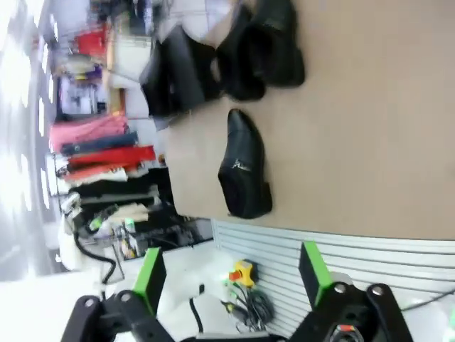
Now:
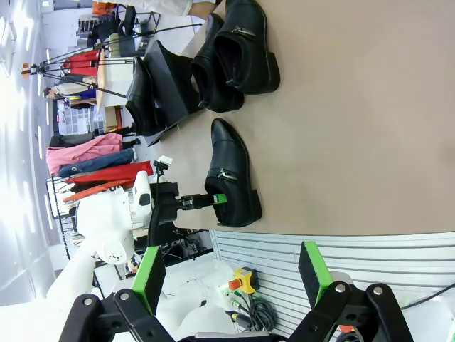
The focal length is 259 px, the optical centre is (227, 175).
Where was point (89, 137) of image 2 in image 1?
[94, 117]
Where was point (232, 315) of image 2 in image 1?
[227, 306]
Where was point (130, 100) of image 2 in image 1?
[145, 83]
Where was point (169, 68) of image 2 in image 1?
[188, 54]
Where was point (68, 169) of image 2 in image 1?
[71, 148]
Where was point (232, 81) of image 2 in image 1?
[259, 73]
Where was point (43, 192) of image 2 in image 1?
[41, 169]
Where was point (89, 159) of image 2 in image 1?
[93, 140]
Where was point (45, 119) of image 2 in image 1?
[49, 97]
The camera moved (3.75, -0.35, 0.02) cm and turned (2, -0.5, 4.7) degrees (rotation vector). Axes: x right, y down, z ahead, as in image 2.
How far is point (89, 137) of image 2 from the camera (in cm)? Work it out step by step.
Same point in image 1: (94, 117)
Lens distortion: too large to triangulate
Depth by eye ~ 206.9 cm
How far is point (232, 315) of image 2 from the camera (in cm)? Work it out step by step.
Same point in image 1: (227, 306)
Lens distortion: too large to triangulate
Depth by eye ~ 108.2 cm
